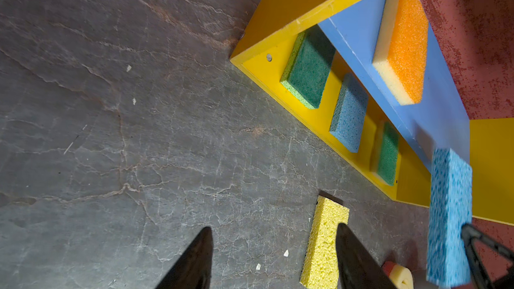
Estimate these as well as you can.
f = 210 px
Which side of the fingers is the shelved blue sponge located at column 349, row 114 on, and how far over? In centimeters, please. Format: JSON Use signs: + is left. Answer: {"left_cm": -14.1}
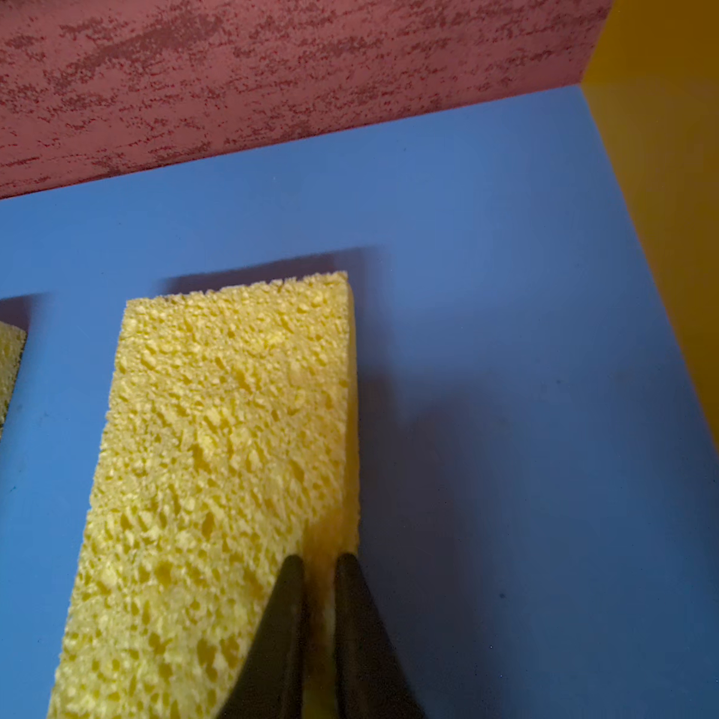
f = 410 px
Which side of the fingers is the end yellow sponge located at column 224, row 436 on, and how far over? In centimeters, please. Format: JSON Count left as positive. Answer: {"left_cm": 2.1}
